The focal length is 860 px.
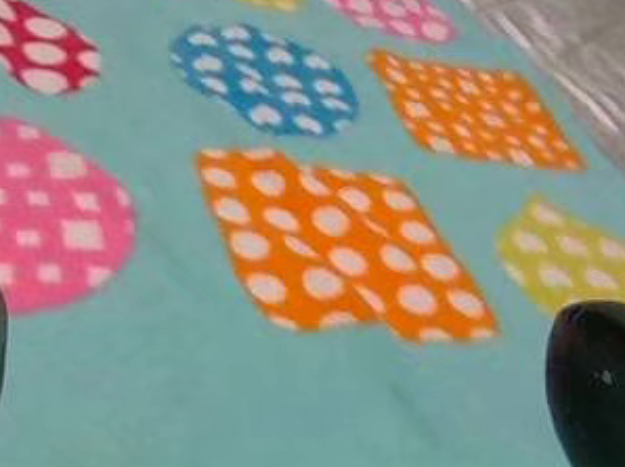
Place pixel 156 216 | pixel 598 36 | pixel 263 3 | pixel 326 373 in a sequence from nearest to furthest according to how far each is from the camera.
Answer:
pixel 326 373 → pixel 156 216 → pixel 263 3 → pixel 598 36

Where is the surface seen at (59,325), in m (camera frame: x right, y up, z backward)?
(-0.097, -0.036, -0.322)

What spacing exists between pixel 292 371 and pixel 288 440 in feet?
0.12

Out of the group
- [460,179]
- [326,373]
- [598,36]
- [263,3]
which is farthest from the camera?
[598,36]

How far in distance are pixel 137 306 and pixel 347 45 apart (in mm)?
358

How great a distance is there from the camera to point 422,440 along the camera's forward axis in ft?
1.11

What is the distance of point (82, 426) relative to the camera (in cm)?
28.7

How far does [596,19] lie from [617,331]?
3.033 feet

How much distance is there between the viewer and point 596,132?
0.69 metres

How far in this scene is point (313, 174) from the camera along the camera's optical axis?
478 millimetres

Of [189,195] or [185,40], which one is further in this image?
[185,40]

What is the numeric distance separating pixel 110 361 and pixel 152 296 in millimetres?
43

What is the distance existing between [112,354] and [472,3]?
64.7cm

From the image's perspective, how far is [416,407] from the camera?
353 millimetres

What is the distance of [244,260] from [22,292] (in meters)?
0.11

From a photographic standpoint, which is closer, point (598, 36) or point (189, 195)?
point (189, 195)

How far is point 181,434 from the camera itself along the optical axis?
0.30 metres

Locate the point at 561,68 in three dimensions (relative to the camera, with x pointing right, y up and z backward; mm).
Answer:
(218, 145, -785)

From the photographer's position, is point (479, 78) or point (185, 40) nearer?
point (185, 40)

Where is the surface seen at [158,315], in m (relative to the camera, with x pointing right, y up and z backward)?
(-0.063, -0.034, -0.345)

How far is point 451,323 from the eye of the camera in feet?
1.34

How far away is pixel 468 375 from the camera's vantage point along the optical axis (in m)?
0.38

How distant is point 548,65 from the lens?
780 mm
